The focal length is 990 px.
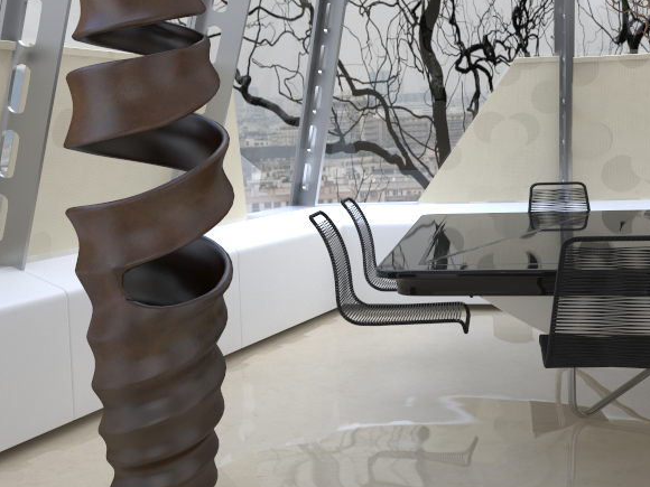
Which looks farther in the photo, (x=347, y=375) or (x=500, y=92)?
(x=500, y=92)

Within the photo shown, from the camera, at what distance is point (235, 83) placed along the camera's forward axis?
627 centimetres

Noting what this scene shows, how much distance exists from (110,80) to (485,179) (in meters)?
4.99

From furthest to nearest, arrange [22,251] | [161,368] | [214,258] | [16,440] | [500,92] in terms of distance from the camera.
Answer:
[500,92] > [22,251] > [16,440] > [214,258] > [161,368]

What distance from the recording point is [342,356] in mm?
5717

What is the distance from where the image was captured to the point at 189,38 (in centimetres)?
298

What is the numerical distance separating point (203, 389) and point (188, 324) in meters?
0.21

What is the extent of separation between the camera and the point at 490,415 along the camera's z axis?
447cm

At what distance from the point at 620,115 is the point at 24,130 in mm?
4352

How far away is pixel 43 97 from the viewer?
13.9 feet

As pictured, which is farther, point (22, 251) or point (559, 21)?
point (559, 21)

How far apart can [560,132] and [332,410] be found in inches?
134

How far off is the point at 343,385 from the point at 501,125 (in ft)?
9.41

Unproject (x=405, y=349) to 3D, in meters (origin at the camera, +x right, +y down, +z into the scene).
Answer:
(0.46, 0.62, 5.85)

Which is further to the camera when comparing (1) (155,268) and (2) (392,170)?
(2) (392,170)

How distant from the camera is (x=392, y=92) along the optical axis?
7.25 m

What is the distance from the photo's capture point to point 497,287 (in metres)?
3.71

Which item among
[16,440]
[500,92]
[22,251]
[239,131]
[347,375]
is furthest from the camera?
[500,92]

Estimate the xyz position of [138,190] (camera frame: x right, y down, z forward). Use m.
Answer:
(-1.04, -0.29, 5.49)

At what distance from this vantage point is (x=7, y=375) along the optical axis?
3959mm

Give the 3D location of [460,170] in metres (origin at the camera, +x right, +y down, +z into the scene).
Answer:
(0.99, -0.54, 7.35)

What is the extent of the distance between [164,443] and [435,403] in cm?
212

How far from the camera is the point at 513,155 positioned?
724cm
